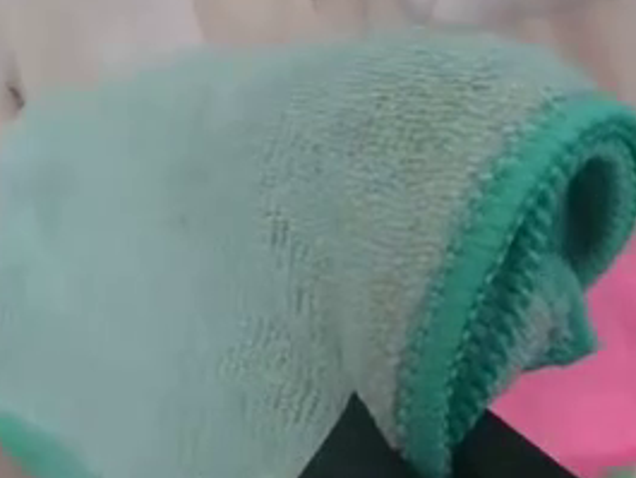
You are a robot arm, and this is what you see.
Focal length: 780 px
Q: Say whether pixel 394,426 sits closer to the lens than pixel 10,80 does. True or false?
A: True.
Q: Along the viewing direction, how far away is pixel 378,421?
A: 94 mm.
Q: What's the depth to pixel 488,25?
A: 304 mm.
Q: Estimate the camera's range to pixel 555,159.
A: 92 mm.
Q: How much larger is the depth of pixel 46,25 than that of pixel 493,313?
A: 202 mm.
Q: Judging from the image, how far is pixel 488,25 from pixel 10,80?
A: 182 mm.
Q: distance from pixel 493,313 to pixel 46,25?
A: 252 mm.
